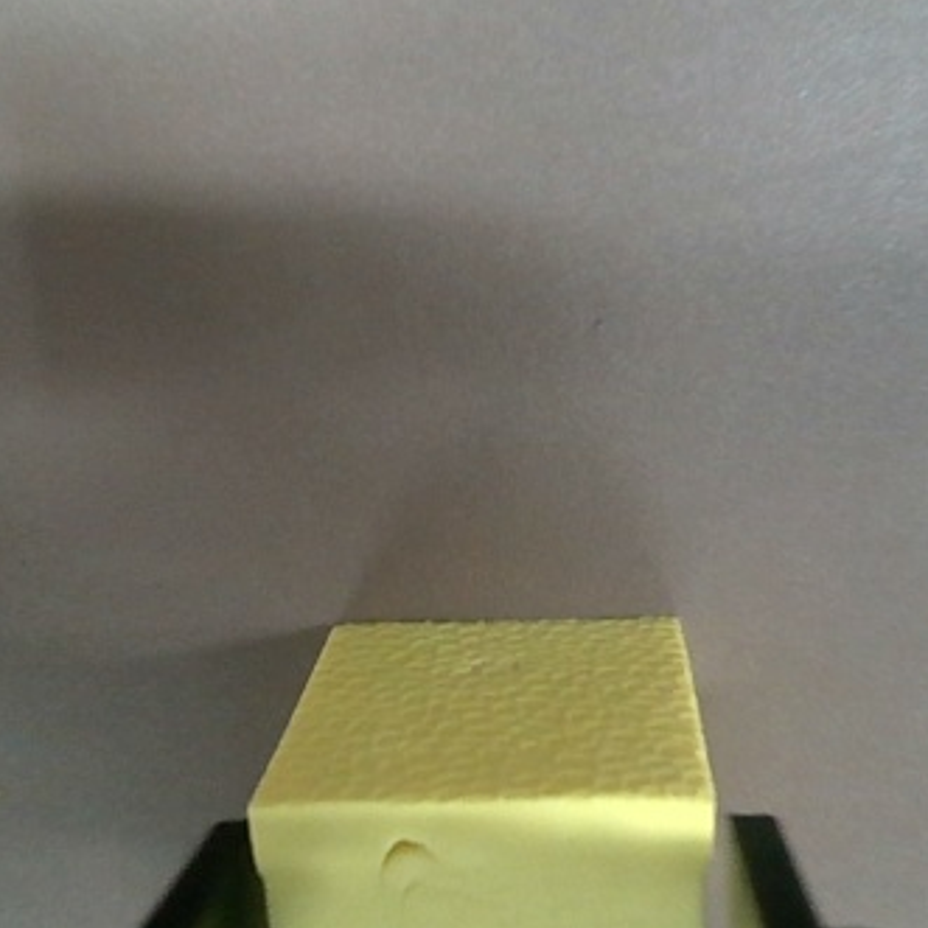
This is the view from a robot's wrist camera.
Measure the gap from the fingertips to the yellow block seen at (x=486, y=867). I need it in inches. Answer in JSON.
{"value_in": 1.2}
